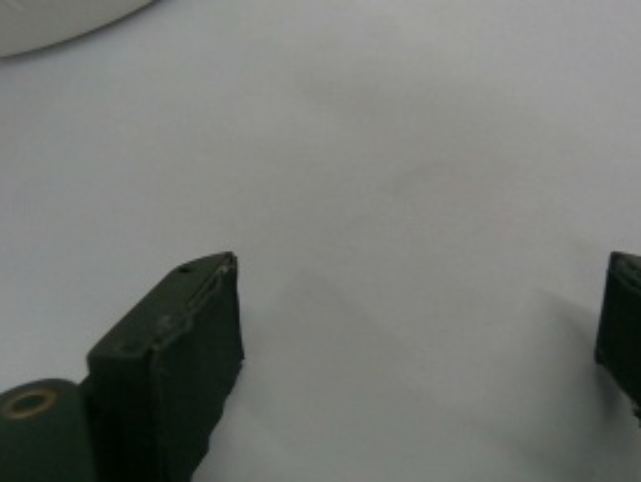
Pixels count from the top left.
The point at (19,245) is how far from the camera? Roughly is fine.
Approximately 13 cm.
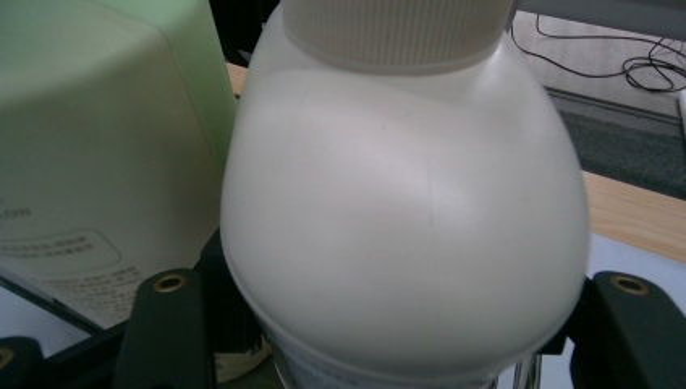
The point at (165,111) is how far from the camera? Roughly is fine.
Approximately 7 cm.
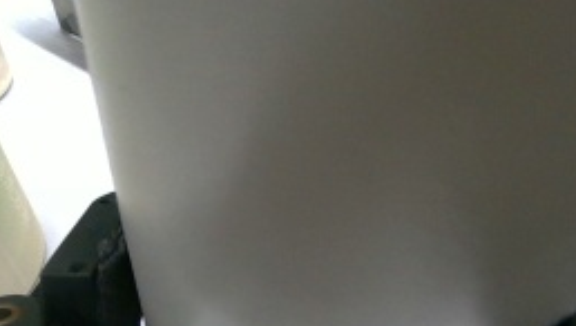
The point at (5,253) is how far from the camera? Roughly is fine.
Approximately 17 cm.
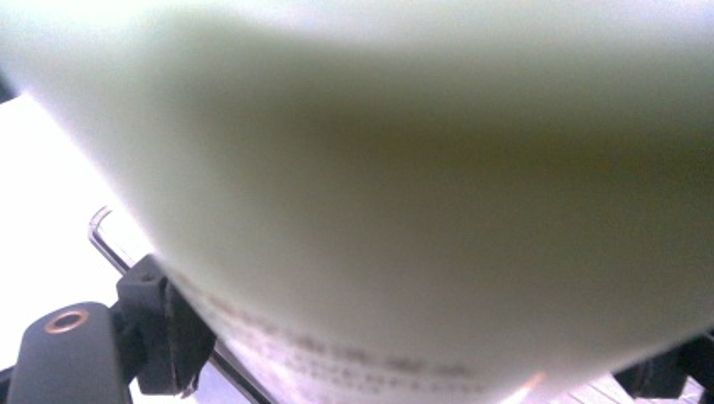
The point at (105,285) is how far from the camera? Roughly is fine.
Approximately 20 cm.
